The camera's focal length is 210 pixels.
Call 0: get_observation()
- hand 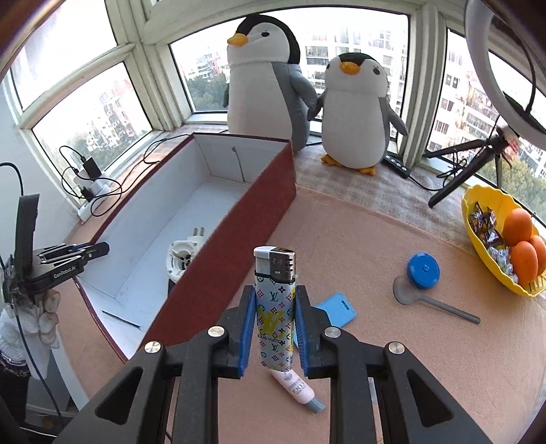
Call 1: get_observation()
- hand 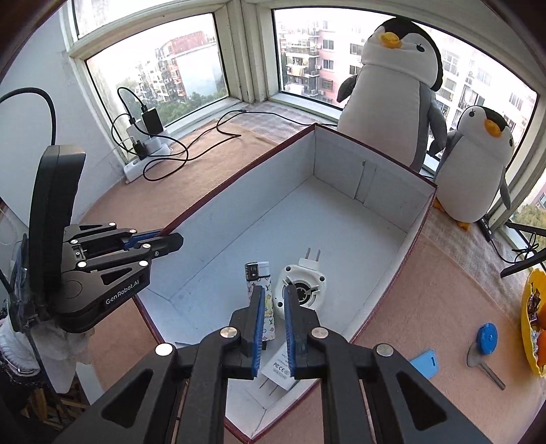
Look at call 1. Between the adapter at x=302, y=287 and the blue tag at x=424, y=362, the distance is 7.4 in.
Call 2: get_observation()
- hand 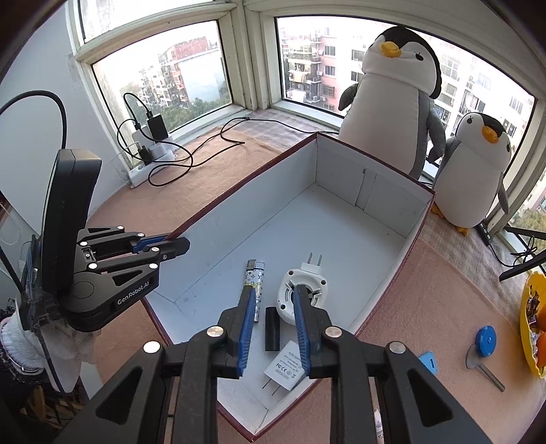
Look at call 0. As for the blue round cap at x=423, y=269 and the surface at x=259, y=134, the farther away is the surface at x=259, y=134.
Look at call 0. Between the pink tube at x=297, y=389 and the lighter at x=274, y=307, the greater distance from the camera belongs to the pink tube.
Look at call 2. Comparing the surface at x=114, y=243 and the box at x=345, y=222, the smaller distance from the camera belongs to the surface at x=114, y=243.
